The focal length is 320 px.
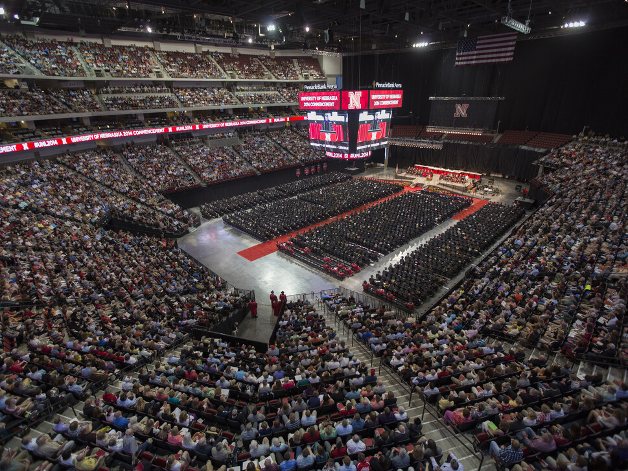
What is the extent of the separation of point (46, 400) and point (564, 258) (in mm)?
20617

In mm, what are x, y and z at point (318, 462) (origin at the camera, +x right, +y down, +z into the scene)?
(91, 4744, 6768)

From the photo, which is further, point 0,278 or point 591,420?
point 0,278

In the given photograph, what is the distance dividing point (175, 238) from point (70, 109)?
17.7 meters

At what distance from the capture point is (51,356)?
9.92 meters

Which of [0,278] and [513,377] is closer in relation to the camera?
[513,377]

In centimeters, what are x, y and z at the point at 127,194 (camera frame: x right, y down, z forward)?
(-1703, -377, 2912)

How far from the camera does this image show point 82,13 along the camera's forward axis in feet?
89.3

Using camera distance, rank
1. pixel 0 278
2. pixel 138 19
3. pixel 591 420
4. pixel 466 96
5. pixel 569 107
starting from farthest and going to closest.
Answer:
pixel 466 96
pixel 569 107
pixel 138 19
pixel 0 278
pixel 591 420

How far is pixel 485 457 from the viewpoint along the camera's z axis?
721 cm

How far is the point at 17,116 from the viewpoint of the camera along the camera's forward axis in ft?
86.1

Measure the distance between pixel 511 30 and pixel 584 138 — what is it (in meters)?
13.4

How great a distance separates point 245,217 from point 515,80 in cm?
3522

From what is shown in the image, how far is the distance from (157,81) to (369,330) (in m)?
40.0

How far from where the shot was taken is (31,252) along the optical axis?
16364 mm

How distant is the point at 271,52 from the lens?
168ft

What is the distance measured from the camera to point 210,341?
39.9 ft

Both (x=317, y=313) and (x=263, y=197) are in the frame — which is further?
(x=263, y=197)

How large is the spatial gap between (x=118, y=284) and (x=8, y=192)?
14.0m

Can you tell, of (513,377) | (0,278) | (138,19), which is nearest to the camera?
(513,377)

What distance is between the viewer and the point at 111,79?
112ft

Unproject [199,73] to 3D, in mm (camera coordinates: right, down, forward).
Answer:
(-14795, -20857, 41357)

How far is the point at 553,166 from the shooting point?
31407mm
